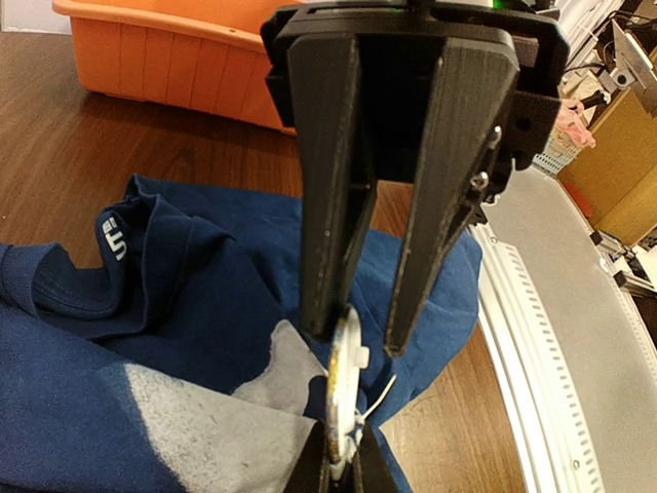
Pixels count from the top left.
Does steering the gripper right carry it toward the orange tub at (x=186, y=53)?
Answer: No.
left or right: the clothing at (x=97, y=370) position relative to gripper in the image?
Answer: Left.
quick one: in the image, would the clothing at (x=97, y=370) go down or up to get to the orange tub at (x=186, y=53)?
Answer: Up.
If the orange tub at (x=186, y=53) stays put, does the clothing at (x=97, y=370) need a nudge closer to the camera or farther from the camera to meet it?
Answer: Farther.
